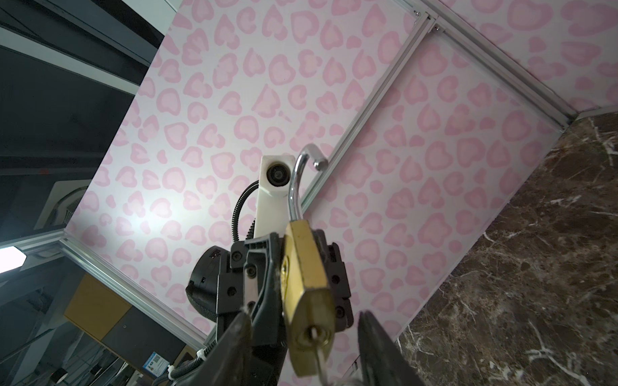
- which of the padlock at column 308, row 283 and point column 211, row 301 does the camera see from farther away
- Point column 211, row 301 is further.
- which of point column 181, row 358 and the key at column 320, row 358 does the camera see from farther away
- Point column 181, row 358 is further.
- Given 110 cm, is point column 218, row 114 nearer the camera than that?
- yes
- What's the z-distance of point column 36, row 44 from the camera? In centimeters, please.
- Point column 36, row 44 sits about 119.4 cm away.
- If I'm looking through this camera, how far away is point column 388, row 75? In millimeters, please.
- Depth: 557 mm.
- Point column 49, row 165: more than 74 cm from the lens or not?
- yes
